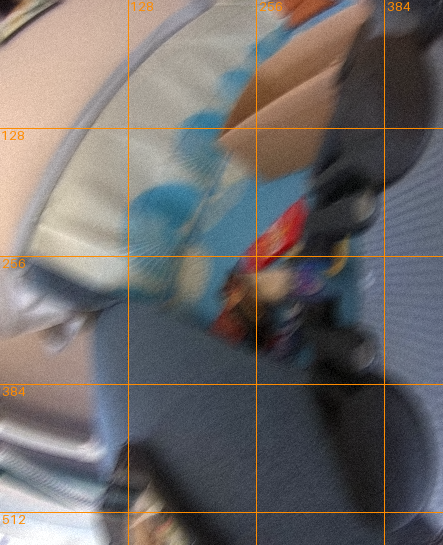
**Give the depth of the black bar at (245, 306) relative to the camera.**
Roughly 322 mm from the viewpoint.

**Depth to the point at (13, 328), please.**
483 mm.

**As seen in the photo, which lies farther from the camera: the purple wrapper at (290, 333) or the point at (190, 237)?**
Looks like the point at (190, 237).

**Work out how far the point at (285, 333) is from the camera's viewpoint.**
Approximately 266 mm.

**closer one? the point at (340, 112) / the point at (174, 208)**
The point at (340, 112) is nearer the lens.

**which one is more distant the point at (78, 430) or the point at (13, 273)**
The point at (78, 430), I'd say.

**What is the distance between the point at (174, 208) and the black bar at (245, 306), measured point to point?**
About 386 mm, straight-line.

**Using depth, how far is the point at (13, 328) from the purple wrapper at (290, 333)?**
About 676 mm.

